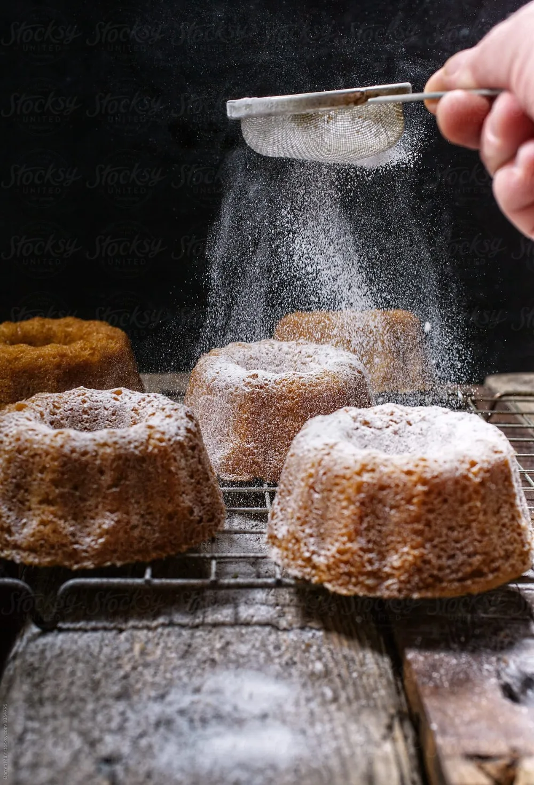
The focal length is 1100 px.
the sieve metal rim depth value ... 0.49 m
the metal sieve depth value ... 0.54 m
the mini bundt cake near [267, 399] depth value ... 0.54 m
